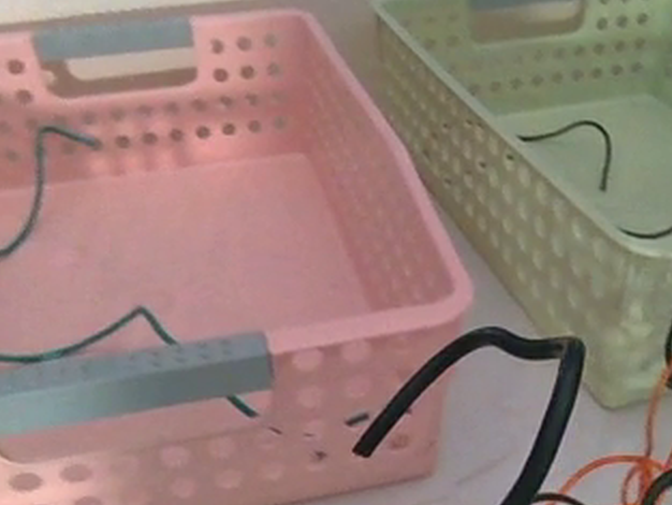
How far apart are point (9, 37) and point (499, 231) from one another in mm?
270

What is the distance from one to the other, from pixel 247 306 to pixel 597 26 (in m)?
0.305

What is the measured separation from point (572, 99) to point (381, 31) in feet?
0.494

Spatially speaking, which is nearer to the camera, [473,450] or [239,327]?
[473,450]

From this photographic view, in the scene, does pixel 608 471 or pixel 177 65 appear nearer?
pixel 608 471

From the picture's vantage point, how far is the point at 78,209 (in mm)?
469

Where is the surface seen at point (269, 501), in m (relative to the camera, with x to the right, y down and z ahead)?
(-0.023, 0.085, 0.284)

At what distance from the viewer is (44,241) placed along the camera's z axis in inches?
17.45

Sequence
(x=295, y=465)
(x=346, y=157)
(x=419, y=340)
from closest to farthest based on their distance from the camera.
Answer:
(x=419, y=340), (x=295, y=465), (x=346, y=157)

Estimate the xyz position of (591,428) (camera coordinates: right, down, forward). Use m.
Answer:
(0.098, 0.068, 0.313)

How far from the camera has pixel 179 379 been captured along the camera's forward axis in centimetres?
23.2

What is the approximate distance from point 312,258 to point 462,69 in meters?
0.181

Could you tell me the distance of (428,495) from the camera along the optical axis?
0.291 meters

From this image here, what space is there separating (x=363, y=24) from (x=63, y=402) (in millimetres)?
372

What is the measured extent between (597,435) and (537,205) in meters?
0.093

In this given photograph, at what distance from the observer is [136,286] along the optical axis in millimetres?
405

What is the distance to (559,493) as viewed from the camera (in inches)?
11.27

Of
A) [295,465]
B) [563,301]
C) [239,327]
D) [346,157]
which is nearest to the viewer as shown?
[295,465]

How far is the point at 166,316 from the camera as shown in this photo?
1.261 feet

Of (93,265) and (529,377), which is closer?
(529,377)

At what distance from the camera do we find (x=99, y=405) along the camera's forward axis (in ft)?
0.755

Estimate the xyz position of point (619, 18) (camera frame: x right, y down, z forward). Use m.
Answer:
(0.180, -0.148, 0.540)

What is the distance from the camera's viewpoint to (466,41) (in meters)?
0.519
